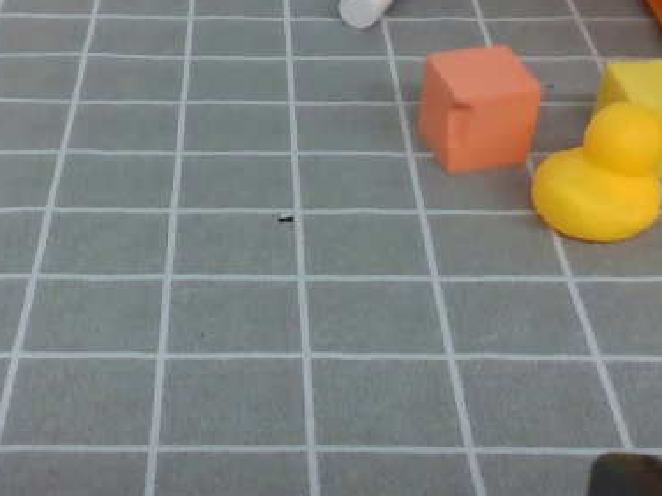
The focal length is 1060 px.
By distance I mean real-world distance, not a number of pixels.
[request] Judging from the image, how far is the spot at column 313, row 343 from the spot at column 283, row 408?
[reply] 0.034 m
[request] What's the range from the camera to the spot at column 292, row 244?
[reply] 0.427 m
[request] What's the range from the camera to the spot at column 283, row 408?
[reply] 0.358 m
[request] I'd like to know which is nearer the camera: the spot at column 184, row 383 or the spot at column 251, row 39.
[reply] the spot at column 184, row 383
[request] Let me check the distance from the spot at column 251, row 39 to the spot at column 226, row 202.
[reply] 0.142 m
